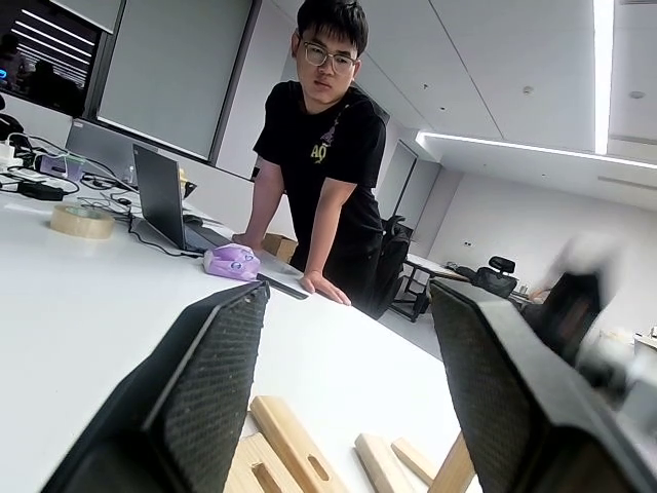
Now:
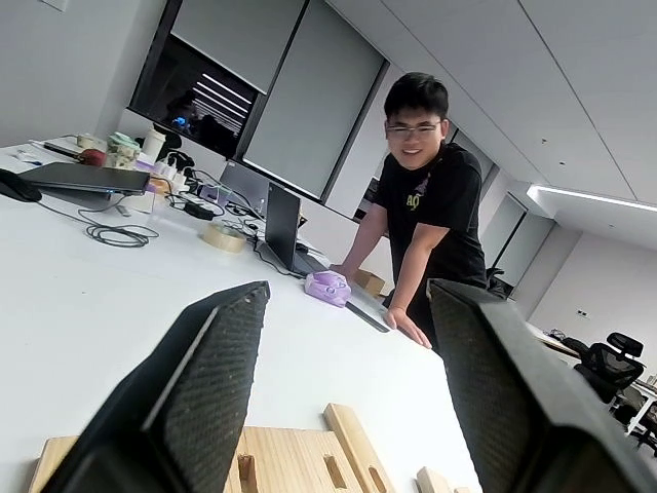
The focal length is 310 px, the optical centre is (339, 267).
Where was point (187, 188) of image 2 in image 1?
[19, 162]
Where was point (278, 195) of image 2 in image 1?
[148, 160]
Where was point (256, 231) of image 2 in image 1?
[129, 207]
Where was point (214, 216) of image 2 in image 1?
[64, 194]
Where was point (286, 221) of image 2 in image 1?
[165, 190]
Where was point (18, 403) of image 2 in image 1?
out of view
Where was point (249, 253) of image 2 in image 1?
[123, 236]
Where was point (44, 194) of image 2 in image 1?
out of view
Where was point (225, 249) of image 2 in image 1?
[86, 235]
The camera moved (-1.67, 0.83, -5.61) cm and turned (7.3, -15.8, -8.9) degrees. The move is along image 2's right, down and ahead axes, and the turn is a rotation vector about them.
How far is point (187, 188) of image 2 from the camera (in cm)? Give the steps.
Match in image 1: (19, 162)
Lens distortion: small
Corrected for the turn = (19, 162) rotated by (-7.3, 15.8, 8.9) degrees = (178, 188)
Parallax in x = 178 − 187 = -9 px, too small to triangulate
Depth by eye ≈ 138.5 cm
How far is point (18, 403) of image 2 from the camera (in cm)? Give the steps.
Match in image 1: out of view, so can't triangulate
Depth by eye ≈ 24.0 cm
